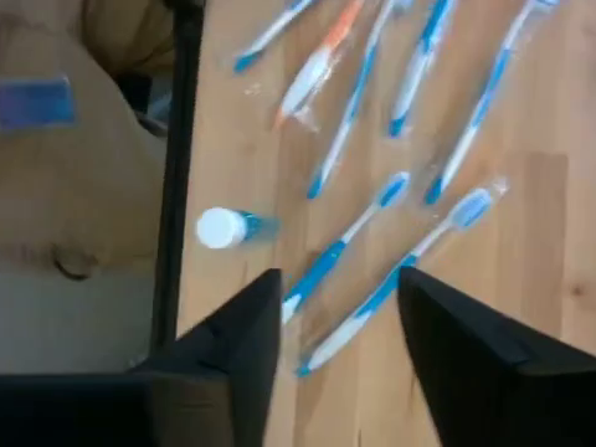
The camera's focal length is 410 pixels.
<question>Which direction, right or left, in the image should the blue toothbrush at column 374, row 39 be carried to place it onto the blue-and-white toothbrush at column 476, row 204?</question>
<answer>right</answer>
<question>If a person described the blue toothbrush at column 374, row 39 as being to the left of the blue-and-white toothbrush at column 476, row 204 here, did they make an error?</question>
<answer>no</answer>
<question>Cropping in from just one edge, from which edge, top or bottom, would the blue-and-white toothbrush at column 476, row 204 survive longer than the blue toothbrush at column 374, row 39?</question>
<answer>top</answer>
